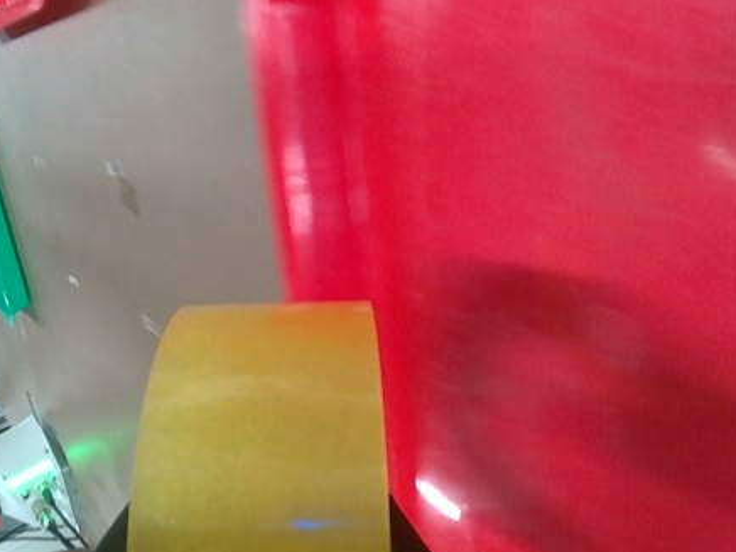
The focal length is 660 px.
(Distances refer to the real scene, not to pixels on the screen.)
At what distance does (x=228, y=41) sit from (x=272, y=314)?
0.198 m

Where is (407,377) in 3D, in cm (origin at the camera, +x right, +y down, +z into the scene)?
(1.7, 4.4, 28.5)

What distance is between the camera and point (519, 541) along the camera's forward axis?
26.2 cm

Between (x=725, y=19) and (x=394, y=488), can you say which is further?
(x=394, y=488)

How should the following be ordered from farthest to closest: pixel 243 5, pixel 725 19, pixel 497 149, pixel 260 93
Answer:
1. pixel 243 5
2. pixel 260 93
3. pixel 497 149
4. pixel 725 19

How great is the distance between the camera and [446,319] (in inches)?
10.02

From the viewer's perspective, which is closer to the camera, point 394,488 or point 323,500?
point 323,500

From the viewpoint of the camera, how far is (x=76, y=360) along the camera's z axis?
77.3 centimetres

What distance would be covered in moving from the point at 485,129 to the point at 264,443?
13.1cm

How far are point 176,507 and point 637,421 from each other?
0.474 feet

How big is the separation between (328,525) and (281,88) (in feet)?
0.560

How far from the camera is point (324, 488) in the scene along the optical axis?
0.123m

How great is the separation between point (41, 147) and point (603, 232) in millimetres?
574

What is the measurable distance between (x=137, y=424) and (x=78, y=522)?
632 millimetres

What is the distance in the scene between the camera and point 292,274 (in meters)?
0.270

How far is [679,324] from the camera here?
0.185 meters

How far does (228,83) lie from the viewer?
0.323 meters

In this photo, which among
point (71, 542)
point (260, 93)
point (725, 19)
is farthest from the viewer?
point (71, 542)

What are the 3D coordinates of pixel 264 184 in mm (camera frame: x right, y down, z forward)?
(-53, -46, 328)

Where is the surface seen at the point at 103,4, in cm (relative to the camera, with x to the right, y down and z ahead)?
(-16.8, -17.4, 40.4)

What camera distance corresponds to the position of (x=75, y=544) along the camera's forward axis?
1126 mm

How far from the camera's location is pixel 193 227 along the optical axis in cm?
40.5
